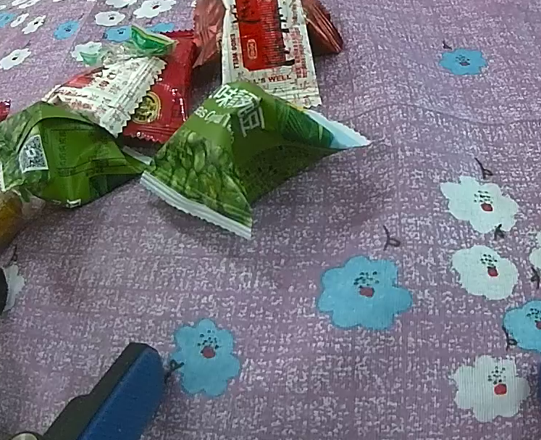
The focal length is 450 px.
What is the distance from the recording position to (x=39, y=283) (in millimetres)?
141

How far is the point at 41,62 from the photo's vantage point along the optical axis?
0.758 ft

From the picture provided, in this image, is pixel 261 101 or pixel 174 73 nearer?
pixel 261 101

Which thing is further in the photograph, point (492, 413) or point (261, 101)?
point (261, 101)

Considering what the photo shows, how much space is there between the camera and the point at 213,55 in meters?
0.172

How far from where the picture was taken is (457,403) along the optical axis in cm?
9.8

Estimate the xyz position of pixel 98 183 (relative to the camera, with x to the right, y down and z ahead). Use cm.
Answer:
(-6.5, -1.3, 15.9)

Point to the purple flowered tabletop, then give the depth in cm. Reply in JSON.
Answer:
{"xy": [500, 75], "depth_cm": 16.7}

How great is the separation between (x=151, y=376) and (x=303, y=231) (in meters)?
0.063

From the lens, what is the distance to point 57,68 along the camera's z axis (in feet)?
0.726

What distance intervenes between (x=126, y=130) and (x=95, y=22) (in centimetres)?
13.2

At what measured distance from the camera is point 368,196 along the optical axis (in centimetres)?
13.9

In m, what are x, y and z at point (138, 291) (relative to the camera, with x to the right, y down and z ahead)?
(-0.041, 0.022, 0.133)

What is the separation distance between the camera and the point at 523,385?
9.6cm

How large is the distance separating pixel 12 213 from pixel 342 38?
0.154 metres

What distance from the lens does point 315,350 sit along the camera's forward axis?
0.372 feet

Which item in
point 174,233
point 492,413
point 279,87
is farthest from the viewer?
point 279,87

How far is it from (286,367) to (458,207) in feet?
0.238
